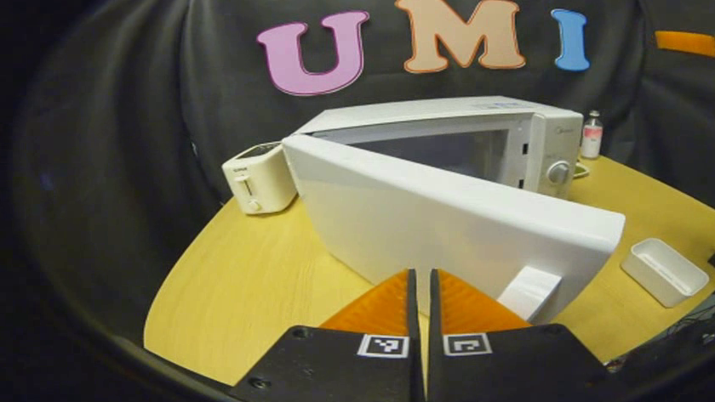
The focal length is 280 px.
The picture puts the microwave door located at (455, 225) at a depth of six inches.
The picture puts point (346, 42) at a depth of twenty-three inches.
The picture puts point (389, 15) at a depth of twenty-one inches.
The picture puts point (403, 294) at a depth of five inches.
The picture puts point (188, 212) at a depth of thirty inches.
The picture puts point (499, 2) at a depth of eighteen inches.
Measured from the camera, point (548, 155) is twelve inches away.
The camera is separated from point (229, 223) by twenty-five inches.
